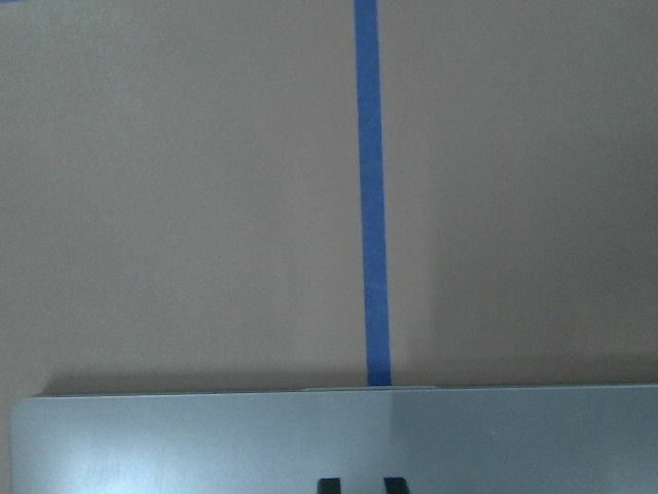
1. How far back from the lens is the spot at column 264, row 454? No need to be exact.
~20cm
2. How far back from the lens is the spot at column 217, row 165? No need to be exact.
~21cm
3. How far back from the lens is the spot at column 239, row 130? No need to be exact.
~21cm
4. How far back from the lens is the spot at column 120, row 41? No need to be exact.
~22cm
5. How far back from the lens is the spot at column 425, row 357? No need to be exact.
~20cm
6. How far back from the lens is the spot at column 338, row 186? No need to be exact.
~21cm
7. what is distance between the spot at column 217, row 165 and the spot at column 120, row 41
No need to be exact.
~7cm
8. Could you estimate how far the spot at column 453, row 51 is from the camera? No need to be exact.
~20cm
